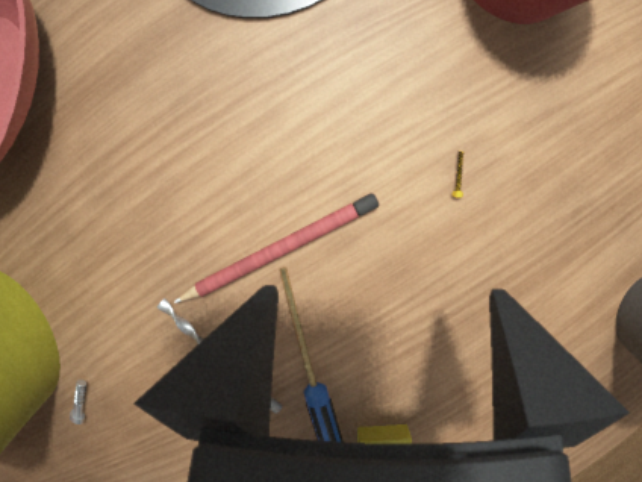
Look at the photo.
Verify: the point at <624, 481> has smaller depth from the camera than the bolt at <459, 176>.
No
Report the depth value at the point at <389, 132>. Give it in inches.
7.3 inches
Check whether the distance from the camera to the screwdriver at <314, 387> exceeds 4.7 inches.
Yes
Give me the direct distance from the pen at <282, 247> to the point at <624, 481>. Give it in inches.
71.4 inches
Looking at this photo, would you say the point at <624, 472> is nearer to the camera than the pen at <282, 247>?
No
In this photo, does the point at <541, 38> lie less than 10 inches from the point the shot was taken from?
Yes
